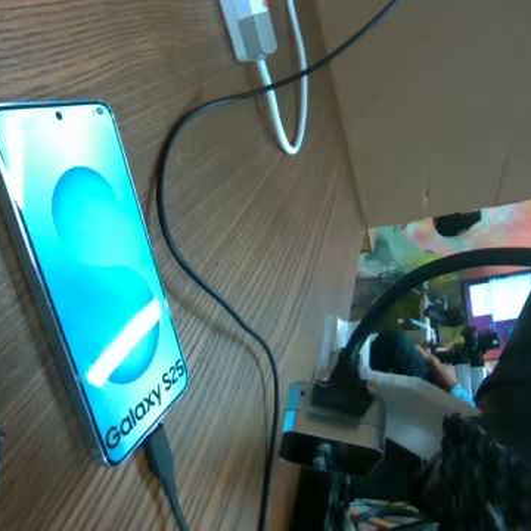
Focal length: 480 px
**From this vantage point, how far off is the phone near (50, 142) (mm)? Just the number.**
181

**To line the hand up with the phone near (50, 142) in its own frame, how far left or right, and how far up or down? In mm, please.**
left 68 / up 35

